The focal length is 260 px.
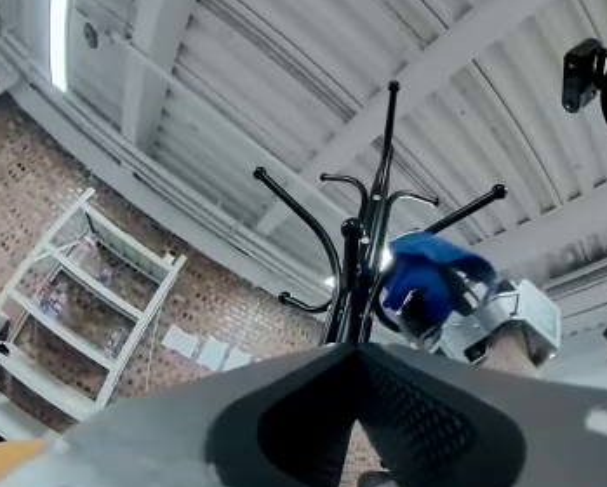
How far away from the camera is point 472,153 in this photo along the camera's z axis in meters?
1.592

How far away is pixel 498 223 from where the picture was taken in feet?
6.448

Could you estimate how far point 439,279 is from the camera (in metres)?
0.276

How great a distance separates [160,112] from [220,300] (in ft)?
6.717

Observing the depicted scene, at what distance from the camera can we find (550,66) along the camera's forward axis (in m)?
0.914

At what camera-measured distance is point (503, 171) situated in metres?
1.578

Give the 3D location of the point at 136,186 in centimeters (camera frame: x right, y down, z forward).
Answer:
(-190.8, -59.0, 276.7)

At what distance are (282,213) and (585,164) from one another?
2.609 meters

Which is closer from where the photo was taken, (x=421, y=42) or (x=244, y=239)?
(x=421, y=42)

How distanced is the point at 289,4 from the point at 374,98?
2.746 feet

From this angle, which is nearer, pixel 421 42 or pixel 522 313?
pixel 522 313

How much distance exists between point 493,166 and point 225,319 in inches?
115.47

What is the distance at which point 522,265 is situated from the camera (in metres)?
2.217

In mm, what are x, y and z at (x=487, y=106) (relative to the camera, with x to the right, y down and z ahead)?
(1183, -889, 1296)

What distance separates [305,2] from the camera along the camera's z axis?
1243mm

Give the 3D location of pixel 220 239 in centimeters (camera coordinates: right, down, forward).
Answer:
(-98.2, -4.1, 309.1)

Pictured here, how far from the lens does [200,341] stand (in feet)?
8.598

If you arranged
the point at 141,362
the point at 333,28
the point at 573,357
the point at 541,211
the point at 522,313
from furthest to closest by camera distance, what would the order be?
the point at 573,357
the point at 141,362
the point at 541,211
the point at 333,28
the point at 522,313

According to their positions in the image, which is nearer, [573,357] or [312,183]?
[312,183]

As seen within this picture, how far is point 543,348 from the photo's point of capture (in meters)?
0.206

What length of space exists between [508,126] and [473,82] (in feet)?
1.343

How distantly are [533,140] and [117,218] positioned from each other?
3819mm

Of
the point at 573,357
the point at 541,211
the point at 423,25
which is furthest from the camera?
the point at 573,357
